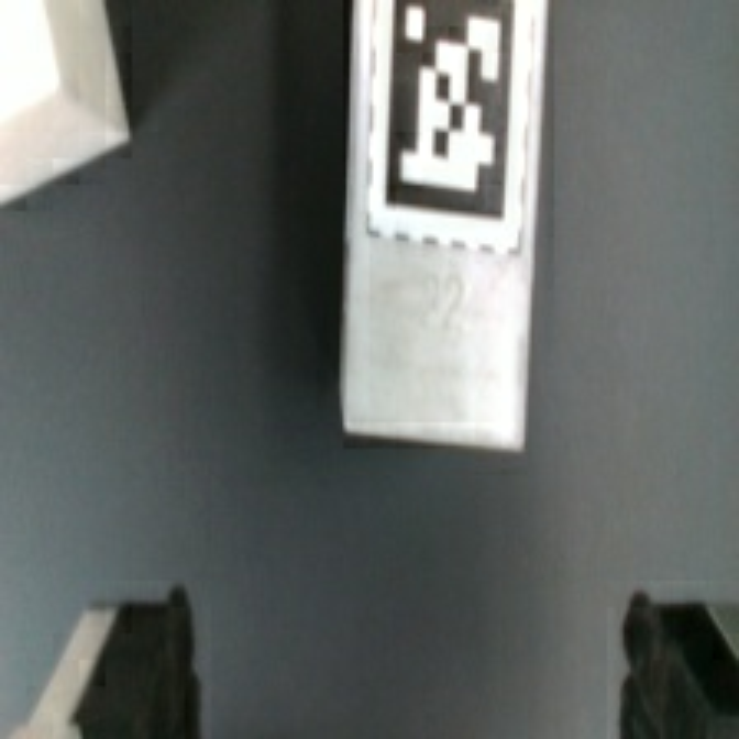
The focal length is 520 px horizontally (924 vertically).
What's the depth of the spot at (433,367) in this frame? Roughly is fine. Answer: about 8 cm
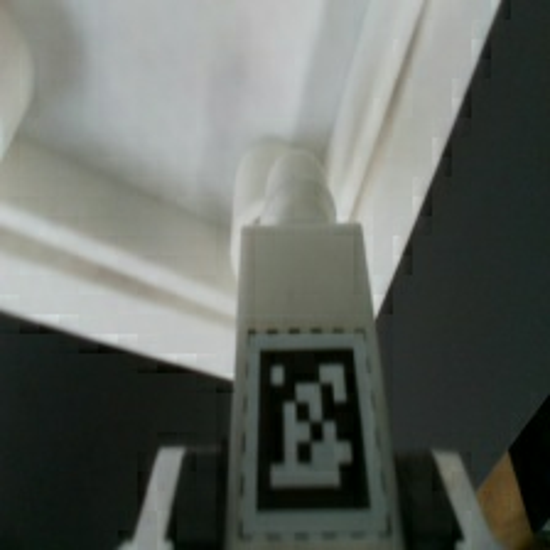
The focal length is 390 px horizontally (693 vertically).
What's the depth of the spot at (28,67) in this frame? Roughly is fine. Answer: about 15 cm
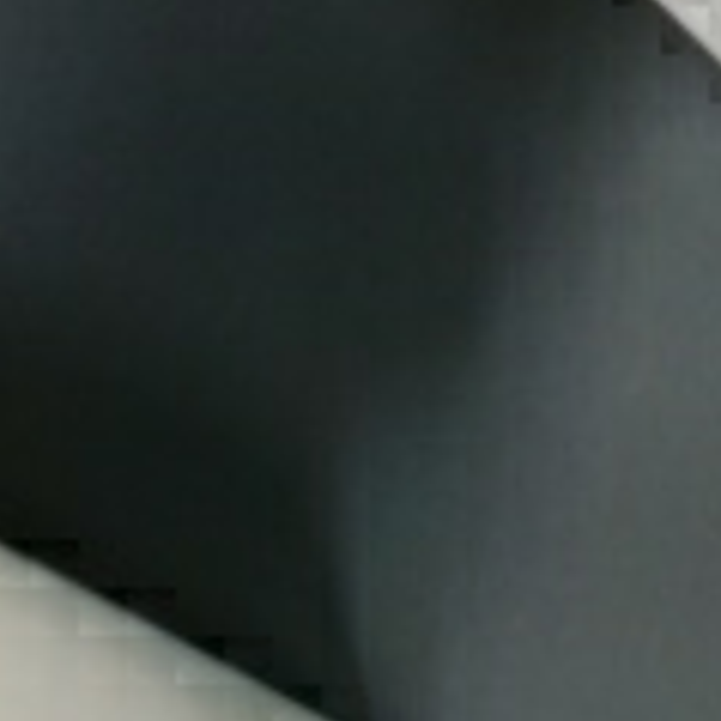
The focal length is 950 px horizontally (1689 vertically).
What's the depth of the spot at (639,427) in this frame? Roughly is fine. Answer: about 13 cm
